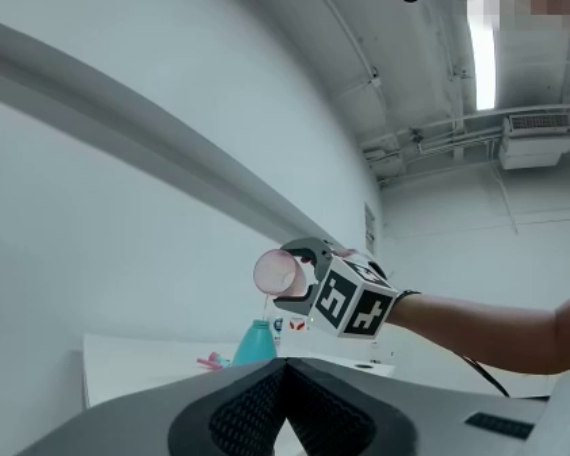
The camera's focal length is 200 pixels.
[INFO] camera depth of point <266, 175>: 97.5 cm
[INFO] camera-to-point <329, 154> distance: 165.9 cm
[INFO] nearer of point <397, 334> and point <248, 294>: Point <248, 294>
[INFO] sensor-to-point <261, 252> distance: 107.5 cm
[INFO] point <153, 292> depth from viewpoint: 61.5 cm
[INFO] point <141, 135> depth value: 67.7 cm
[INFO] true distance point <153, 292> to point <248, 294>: 44.8 cm
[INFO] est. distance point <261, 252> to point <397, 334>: 218.7 cm
